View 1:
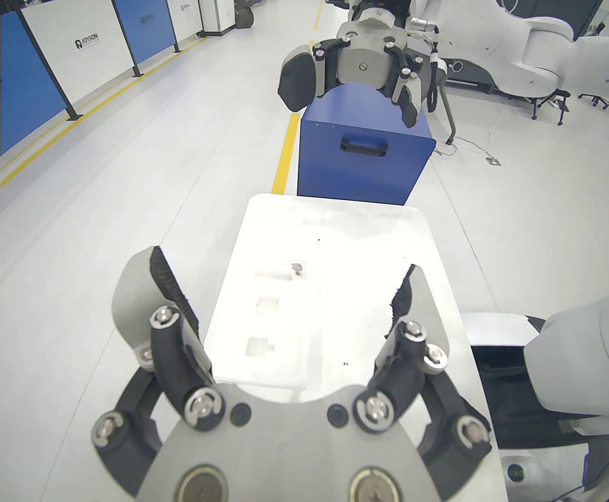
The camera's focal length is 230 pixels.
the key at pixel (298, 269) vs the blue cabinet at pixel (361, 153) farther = The blue cabinet.
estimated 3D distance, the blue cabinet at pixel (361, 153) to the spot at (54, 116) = 3472 mm.
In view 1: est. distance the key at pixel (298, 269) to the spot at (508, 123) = 3908 mm.
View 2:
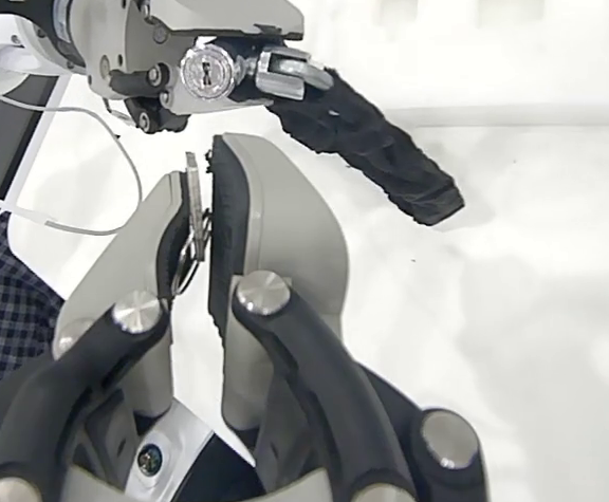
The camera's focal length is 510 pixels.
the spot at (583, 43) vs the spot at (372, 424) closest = The spot at (372, 424).
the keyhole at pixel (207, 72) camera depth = 163 mm.
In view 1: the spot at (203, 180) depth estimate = 1777 mm.
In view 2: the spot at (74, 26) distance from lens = 224 mm.
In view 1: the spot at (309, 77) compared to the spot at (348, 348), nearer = The spot at (309, 77).
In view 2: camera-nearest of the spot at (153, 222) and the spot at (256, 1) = The spot at (153, 222).
